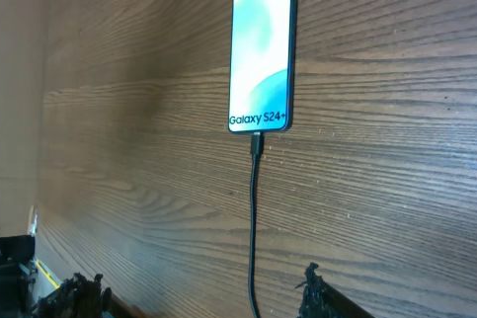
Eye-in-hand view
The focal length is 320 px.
Give the depth of the phone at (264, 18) relative to the camera. Roughly is fine.
=> 32 centimeters.
What left-right shift would put the TCP in line with the phone? Roughly is fine.
=> Right by 6 centimeters.
The phone - up or down from the gripper's centerline in the wrist image?
=> Up.
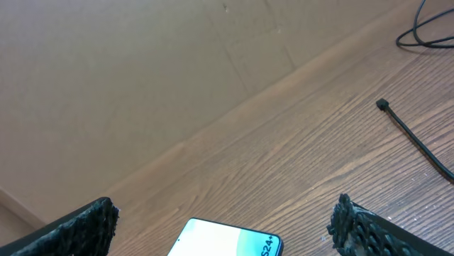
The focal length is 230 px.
Give the depth of the phone relative to the camera. Roughly is fine.
=> 31 centimeters.
The phone - up or down from the gripper's centerline in the wrist image?
=> Down.
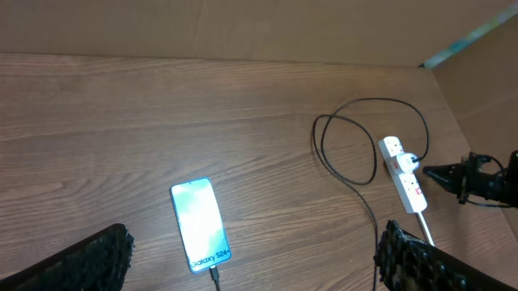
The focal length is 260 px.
Give the depth of the phone relative to the camera. Roughly is fine.
=> 48 centimeters.
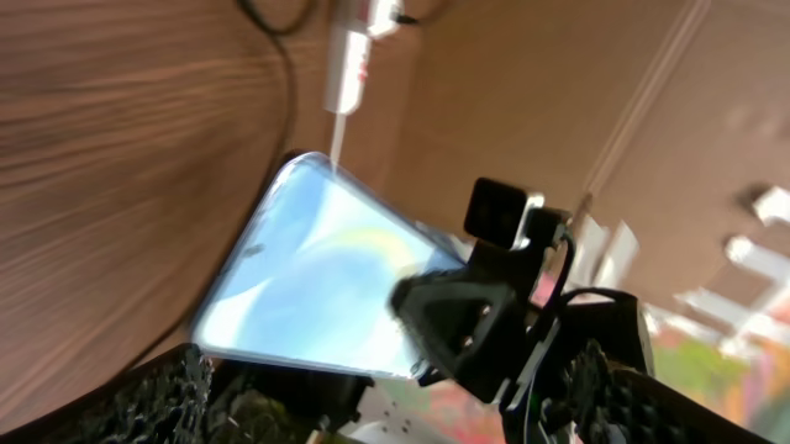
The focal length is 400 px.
Give the depth of the phone relative to the camera. Roughly is fine.
=> 14 centimeters.
